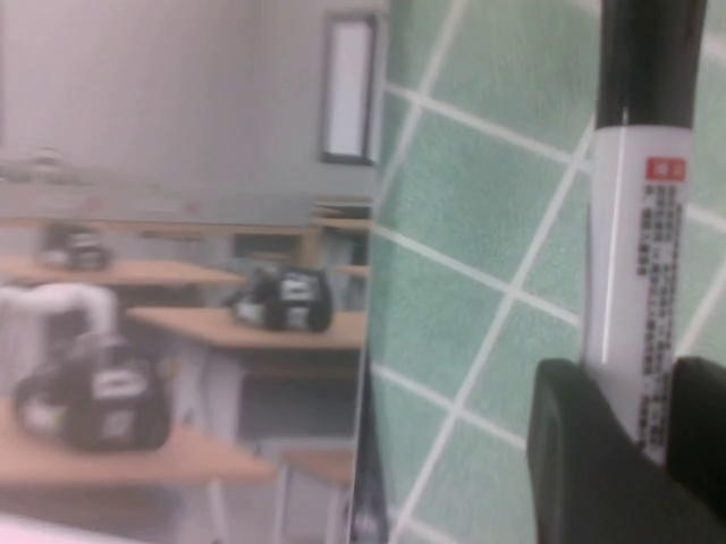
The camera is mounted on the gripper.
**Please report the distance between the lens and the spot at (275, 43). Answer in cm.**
approx. 21.9cm

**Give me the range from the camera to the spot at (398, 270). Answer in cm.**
approx. 21.6cm

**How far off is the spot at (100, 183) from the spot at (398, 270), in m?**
approx. 0.110m

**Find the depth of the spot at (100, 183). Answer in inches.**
approx. 9.5in

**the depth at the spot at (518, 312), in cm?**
approx. 20.8cm

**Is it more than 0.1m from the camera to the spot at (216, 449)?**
yes

